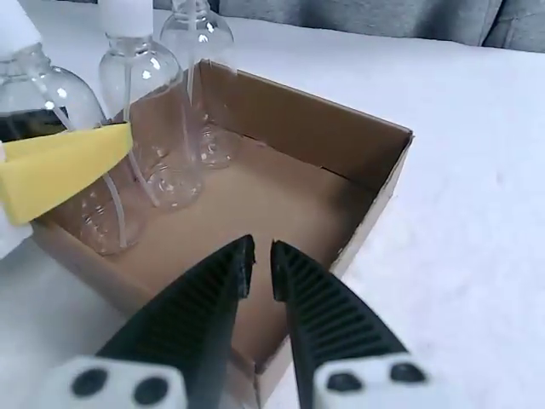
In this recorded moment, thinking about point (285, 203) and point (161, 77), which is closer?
point (161, 77)

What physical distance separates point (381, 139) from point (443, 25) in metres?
0.231

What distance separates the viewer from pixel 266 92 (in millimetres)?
267

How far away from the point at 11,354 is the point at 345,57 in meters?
0.388

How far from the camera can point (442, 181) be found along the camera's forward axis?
0.947ft

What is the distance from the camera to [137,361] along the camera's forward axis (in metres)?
0.081

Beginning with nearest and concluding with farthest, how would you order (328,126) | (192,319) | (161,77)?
(192,319), (161,77), (328,126)

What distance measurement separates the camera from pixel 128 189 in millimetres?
261

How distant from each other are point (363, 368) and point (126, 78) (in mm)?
171

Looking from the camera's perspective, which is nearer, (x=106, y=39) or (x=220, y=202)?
(x=220, y=202)

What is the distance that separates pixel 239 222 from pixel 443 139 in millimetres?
190

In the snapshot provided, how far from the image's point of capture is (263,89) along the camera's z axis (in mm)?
266

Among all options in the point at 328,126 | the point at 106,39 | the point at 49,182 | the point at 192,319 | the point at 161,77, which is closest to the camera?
the point at 192,319

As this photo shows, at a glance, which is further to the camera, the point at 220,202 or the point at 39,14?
the point at 39,14

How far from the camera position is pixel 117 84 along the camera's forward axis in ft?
0.621

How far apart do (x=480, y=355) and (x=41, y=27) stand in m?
0.541

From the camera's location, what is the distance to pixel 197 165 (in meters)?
0.276

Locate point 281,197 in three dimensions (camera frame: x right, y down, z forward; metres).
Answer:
(0.001, -0.005, 0.271)

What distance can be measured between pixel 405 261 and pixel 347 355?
0.163 metres

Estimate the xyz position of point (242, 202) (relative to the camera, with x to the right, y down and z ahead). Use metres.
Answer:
(-0.027, -0.002, 0.267)

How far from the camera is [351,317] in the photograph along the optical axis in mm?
98

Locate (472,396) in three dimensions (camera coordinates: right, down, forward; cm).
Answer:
(9.1, 9.2, 18.4)

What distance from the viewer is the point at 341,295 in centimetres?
10.7
